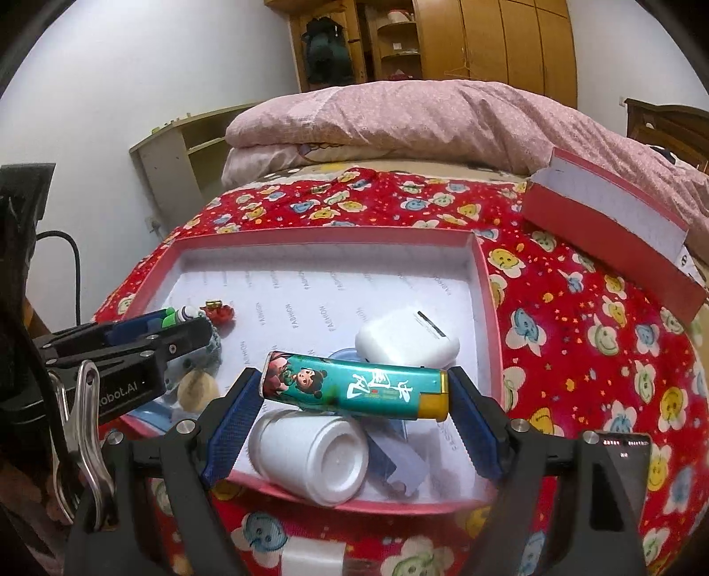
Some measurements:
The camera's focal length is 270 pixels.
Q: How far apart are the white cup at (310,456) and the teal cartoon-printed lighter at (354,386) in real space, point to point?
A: Roughly 3.4 centimeters
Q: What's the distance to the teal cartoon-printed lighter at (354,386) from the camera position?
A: Roughly 10.6 centimeters
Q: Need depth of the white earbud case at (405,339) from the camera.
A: Roughly 13.8 centimeters
